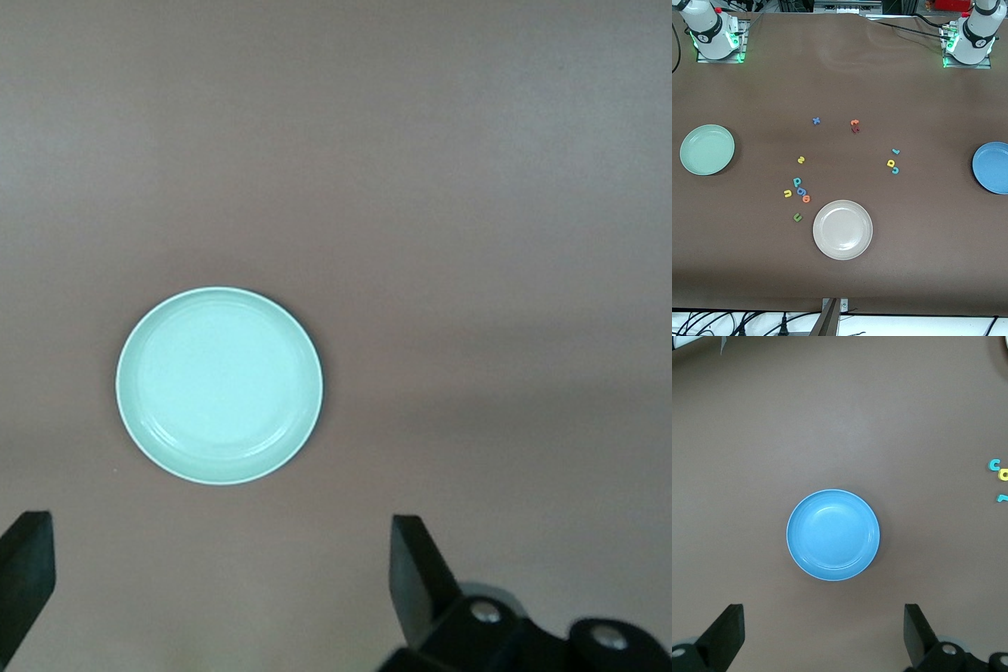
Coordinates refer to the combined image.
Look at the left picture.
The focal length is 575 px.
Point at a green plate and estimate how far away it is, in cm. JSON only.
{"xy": [220, 388], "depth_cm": 57.3}
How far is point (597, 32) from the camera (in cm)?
51.4
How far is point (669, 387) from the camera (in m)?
0.576
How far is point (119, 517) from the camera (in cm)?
60.7
